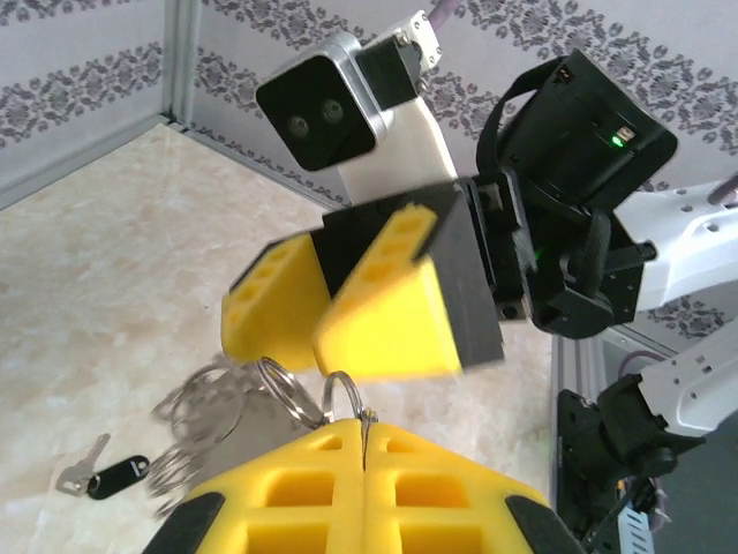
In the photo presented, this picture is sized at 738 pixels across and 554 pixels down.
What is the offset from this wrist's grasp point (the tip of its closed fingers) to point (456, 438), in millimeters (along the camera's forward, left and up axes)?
(420, -107, -144)

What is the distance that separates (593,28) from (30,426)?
73.0cm

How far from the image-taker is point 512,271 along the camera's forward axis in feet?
0.55

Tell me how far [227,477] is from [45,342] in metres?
0.46

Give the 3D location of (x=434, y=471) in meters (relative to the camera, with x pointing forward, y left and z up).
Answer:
(0.072, -0.012, -0.030)

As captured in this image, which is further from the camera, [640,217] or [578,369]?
[578,369]

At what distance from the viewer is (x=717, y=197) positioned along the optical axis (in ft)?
0.88

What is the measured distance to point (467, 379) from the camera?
1.899 feet

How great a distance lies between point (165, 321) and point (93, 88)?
14.58 inches

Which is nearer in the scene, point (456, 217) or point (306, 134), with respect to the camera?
point (456, 217)

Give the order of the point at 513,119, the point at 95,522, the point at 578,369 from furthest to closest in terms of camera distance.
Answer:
the point at 578,369 > the point at 95,522 > the point at 513,119

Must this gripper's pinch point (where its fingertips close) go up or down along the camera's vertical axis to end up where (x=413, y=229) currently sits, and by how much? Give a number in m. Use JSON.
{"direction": "up", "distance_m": 0.050}

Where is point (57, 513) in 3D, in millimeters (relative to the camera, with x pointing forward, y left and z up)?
(348, 236, -180)

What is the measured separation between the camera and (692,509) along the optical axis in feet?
1.83

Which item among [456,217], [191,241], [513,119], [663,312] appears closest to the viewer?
[456,217]

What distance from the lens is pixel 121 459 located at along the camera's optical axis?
38.7 centimetres

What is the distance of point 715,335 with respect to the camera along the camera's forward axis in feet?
1.37

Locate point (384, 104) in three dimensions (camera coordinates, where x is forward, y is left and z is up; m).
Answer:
(0.171, -0.009, 0.066)

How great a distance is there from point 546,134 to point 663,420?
364 mm

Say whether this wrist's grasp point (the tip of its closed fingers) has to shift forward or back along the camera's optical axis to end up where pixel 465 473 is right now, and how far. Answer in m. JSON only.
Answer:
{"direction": "back", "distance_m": 0.023}

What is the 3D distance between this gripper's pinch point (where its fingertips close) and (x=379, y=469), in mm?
23

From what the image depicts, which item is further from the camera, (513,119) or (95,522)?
(95,522)

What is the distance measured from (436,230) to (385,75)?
0.225 feet

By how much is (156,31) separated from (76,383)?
0.54 meters

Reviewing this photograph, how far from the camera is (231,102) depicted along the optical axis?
0.77 meters

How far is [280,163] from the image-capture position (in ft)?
2.66

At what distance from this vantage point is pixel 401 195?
0.583ft
